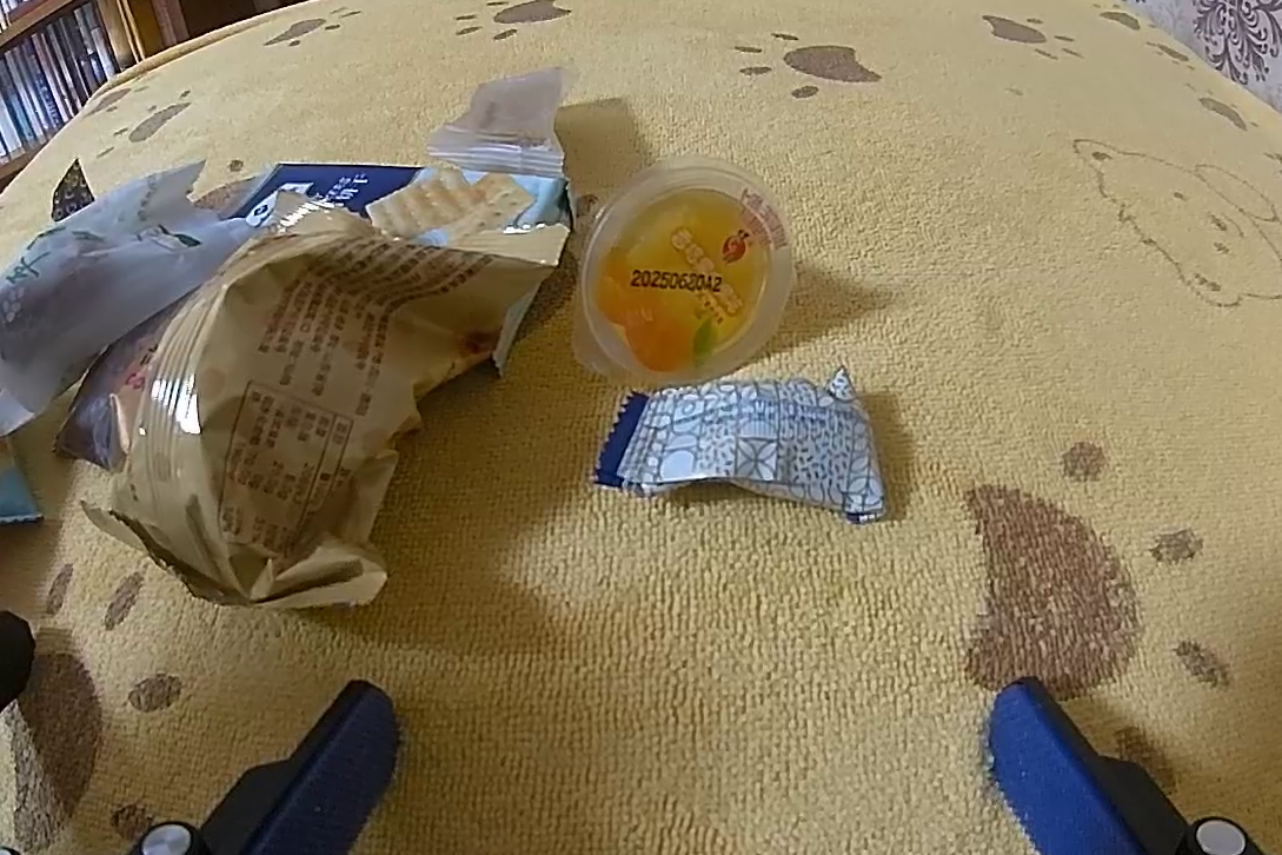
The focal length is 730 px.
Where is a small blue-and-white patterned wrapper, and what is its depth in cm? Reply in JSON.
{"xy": [749, 445], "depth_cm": 12.4}
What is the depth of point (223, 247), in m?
0.157
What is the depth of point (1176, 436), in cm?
14.2
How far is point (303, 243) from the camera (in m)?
0.108
